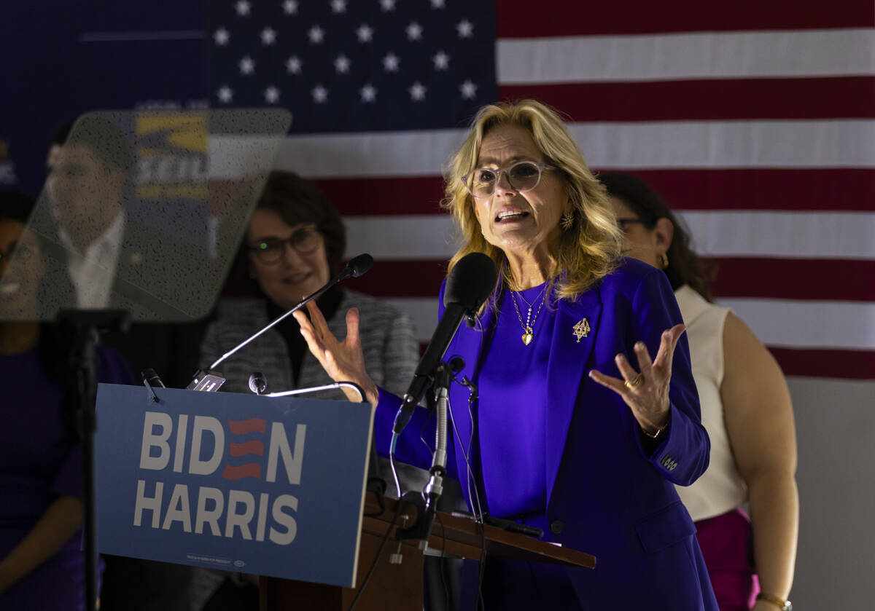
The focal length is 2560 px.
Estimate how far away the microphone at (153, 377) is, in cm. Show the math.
Edge pixels: (147, 368), (160, 388)
Actual span parallel to the image plane ~ 3.2 cm
Span in pixels = sqrt((160 - 147)**2 + (388 - 368)**2) = 24 px
Depth = focal length * actual span / span in pixels = 2560 * 3.2 / 24 = 341.3 cm
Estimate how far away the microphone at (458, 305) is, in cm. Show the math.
Edge pixels: (496, 269), (394, 428)
Actual span parallel to the image plane ~ 24.9 cm
Span in pixels = sqrt((496 - 394)**2 + (428 - 269)**2) = 189 px
Depth = focal length * actual span / span in pixels = 2560 * 24.9 / 189 = 337.3 cm
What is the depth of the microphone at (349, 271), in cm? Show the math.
Edge pixels: (208, 367), (372, 257)
Actual span parallel to the image plane ~ 27.3 cm
Span in pixels = sqrt((372 - 208)**2 + (367 - 257)**2) = 197 px
Depth = focal length * actual span / span in pixels = 2560 * 27.3 / 197 = 354.8 cm
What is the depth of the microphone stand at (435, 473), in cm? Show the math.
Edge pixels: (455, 357), (422, 553)
Actual span parallel to the image plane ~ 25.4 cm
Span in pixels = sqrt((455 - 422)**2 + (553 - 357)**2) = 199 px
Depth = focal length * actual span / span in pixels = 2560 * 25.4 / 199 = 326.8 cm
